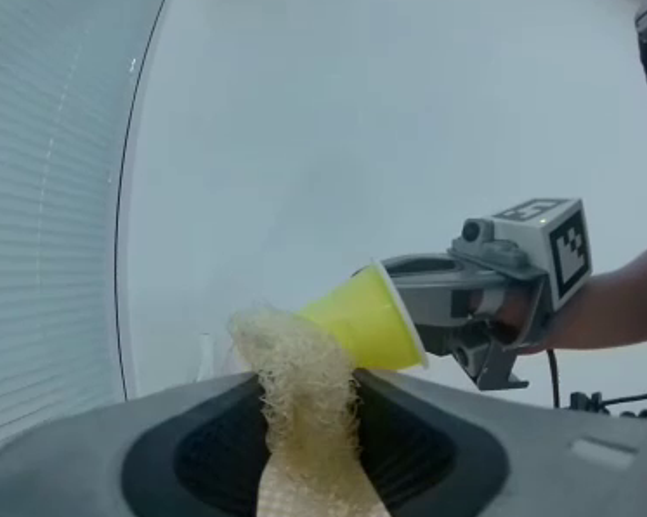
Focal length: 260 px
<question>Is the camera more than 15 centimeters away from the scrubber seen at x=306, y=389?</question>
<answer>no</answer>
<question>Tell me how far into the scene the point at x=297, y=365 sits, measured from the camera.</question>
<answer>I'd say 9.4 centimeters.</answer>
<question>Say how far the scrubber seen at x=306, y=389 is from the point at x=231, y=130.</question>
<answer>It comes to 74.5 centimeters.</answer>
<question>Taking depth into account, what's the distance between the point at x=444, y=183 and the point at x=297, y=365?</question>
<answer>Around 69.2 centimeters, point to point.</answer>
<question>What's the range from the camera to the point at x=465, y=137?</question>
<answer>Roughly 64.4 centimeters from the viewpoint.</answer>
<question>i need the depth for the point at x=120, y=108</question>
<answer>I'd estimate 41.4 centimeters.</answer>
